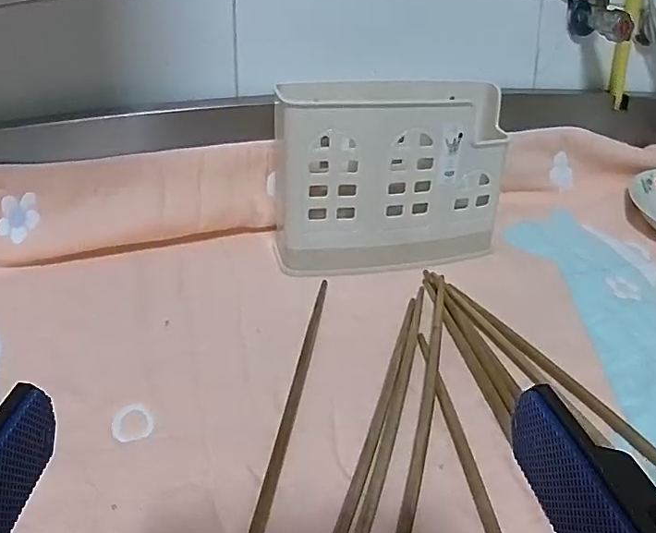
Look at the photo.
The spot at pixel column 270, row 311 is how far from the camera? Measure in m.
0.41

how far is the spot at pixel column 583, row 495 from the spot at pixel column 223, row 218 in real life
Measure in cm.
44

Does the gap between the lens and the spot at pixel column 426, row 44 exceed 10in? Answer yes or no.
yes

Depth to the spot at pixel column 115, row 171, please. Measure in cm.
46

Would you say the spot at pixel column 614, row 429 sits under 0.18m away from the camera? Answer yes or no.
no

